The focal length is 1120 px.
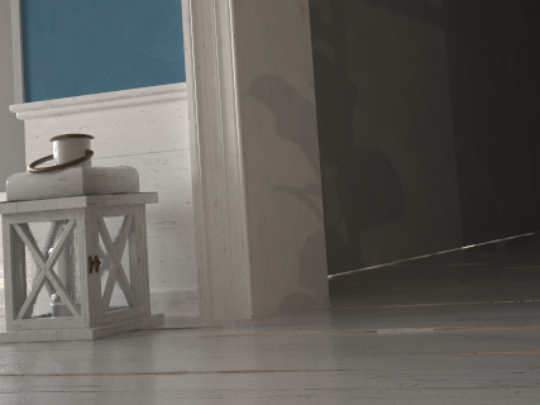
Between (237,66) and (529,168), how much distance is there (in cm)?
407

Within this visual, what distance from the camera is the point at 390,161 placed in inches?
185

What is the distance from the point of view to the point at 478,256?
15.0ft

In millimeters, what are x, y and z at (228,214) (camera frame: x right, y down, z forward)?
(-100, 27, 2801)

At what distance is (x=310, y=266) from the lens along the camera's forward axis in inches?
120

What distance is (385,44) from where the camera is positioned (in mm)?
4740

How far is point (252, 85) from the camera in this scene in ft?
9.33

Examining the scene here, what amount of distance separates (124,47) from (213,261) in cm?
62

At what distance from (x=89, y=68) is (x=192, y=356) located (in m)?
1.14

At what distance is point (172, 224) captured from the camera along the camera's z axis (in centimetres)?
292

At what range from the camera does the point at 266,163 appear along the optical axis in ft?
9.46

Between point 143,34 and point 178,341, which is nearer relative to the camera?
point 178,341

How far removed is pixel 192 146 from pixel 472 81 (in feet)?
10.5

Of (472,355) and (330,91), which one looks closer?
(472,355)

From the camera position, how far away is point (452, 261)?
4.40 meters

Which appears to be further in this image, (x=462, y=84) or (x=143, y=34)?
(x=462, y=84)

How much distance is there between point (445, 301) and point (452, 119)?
2.77 metres

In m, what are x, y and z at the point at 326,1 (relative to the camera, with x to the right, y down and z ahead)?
(0.22, -0.77, 4.27)

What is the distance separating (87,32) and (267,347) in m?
1.22

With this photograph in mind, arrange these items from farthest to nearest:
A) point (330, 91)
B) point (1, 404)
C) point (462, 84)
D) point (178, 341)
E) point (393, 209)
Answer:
point (462, 84), point (393, 209), point (330, 91), point (178, 341), point (1, 404)

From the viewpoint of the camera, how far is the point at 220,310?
282 cm

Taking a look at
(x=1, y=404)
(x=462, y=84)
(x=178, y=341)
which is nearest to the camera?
(x=1, y=404)

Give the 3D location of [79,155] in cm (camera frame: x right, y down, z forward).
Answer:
(-46, -12, 277)
